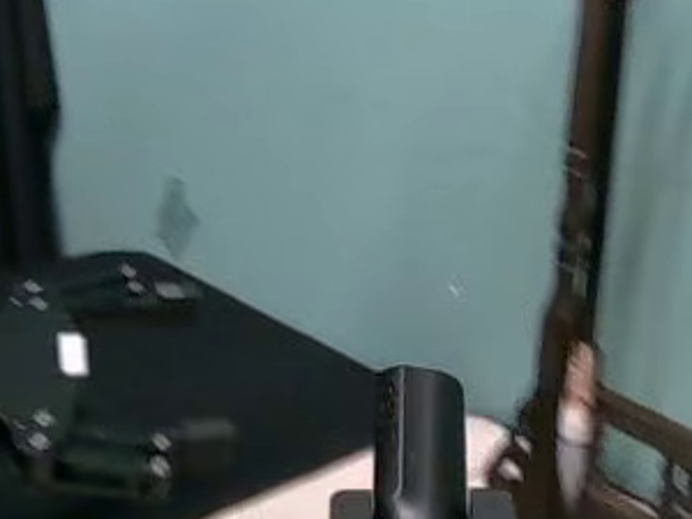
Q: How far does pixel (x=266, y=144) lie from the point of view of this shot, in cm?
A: roughly 67.8 cm
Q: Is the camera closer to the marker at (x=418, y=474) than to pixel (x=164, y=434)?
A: yep
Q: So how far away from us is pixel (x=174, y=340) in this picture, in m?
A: roughly 0.652 m
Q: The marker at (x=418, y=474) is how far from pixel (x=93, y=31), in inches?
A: roughly 29.8 in
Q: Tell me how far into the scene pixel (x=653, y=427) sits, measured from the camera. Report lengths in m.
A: roughly 0.359 m
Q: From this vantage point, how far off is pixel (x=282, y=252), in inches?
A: roughly 27.3 in
